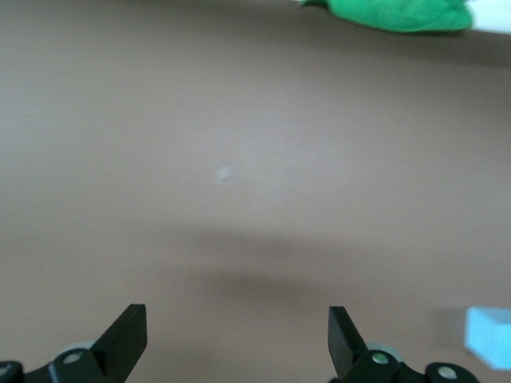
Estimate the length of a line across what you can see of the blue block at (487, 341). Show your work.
Actual span ≈ 8.0 cm
Edge pixels: (487, 307), (487, 365)
Span in the image = 365 - 307 = 58 px
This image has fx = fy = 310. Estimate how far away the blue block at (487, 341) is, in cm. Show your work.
Depth = focal length × actual span / span in the image = 310 × 8.0 / 58 = 42.8 cm
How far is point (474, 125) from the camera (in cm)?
45.4
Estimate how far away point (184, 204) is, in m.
0.472
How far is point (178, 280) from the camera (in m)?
0.475
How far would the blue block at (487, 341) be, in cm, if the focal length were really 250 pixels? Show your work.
Depth = focal length × actual span / span in the image = 250 × 8.0 / 58 = 34.5 cm
